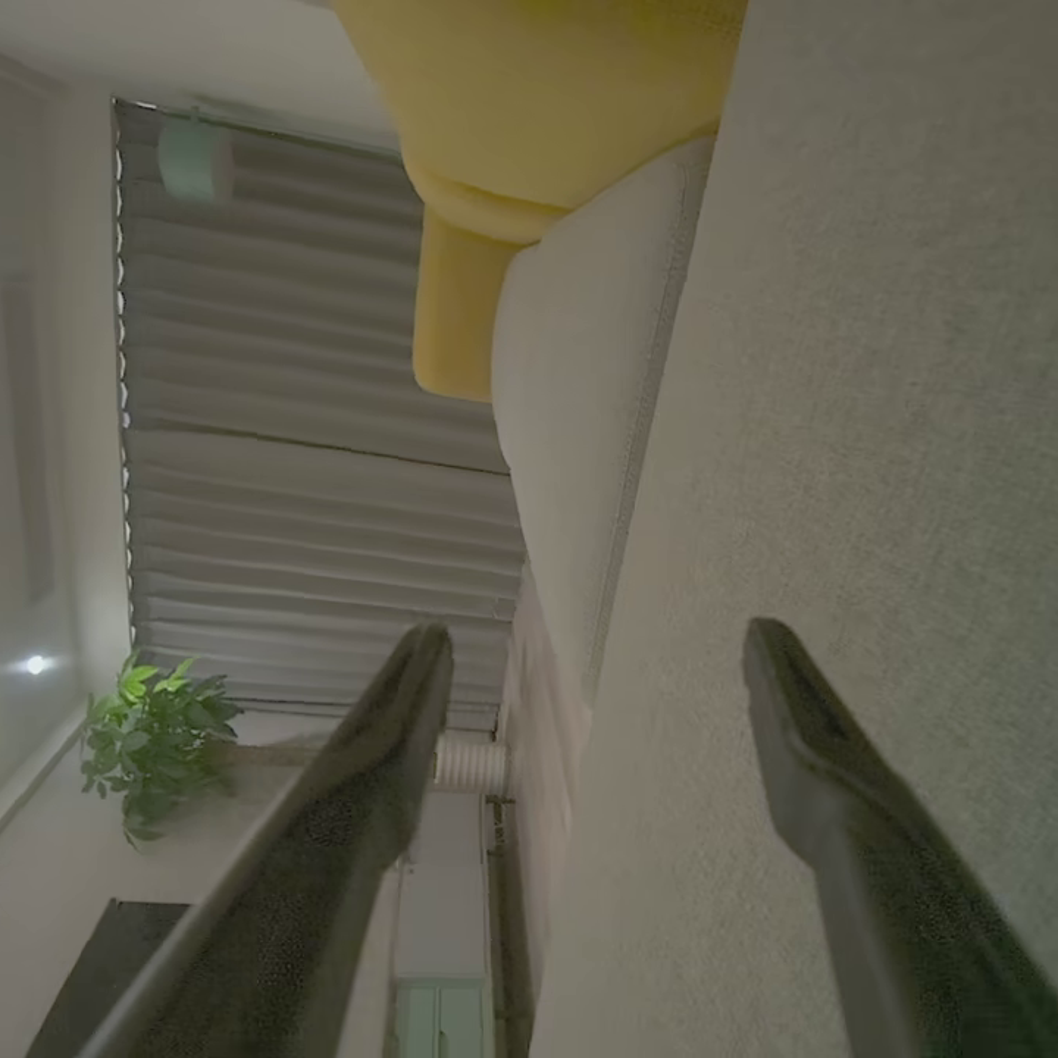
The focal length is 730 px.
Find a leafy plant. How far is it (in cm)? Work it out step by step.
Location: (157, 729)
Edges: (116, 690), (203, 791)
Apparent span = sqrt((203 - 116)^2 + (791 - 690)^2) = 133 px
Physical span ≈ 62.4 cm
Distance = focal length * physical span / apparent span = 730 * 62.4 / 133 = 342.5 cm
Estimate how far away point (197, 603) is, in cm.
394.6
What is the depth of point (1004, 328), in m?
0.16
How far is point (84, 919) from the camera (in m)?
2.80
